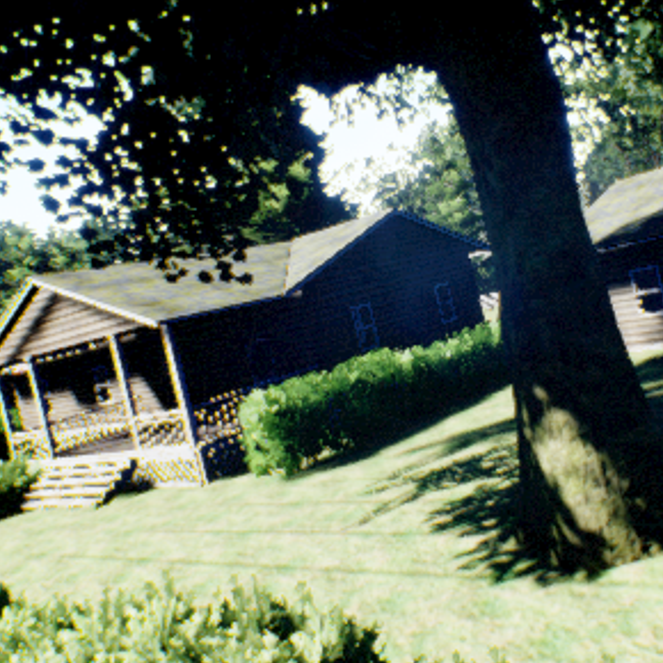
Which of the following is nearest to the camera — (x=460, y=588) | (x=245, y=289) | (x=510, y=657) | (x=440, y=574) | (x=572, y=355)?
(x=510, y=657)

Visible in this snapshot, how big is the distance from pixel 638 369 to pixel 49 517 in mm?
16914

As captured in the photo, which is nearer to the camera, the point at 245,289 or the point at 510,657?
the point at 510,657

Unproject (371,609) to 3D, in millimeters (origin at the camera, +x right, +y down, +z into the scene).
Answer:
(594, 3522, 9745)

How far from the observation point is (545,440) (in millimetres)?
9073

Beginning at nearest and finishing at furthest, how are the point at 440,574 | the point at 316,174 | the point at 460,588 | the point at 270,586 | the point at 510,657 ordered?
the point at 510,657 < the point at 460,588 < the point at 440,574 < the point at 270,586 < the point at 316,174

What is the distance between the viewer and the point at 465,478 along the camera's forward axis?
46.7 ft

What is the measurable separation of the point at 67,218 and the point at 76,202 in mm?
302

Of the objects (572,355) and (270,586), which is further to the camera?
(270,586)

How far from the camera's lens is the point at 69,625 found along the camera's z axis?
967 cm

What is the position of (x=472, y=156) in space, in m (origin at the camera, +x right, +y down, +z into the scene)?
(1.93, -2.38, 9.53)

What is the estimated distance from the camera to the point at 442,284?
2922cm

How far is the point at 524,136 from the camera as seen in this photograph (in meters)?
8.63

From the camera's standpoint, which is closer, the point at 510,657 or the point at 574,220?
the point at 510,657

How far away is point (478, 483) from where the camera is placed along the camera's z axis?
13.7 metres

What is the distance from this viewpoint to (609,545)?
345 inches

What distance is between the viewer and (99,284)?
22.6 meters

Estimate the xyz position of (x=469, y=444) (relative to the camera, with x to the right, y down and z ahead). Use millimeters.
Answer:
(3274, 2553, 16797)

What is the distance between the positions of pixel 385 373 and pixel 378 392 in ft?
2.01

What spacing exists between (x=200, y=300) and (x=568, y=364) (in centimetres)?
1414

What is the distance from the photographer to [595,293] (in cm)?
887

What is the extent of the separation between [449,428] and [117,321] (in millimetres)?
9747

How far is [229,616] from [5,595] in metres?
5.38
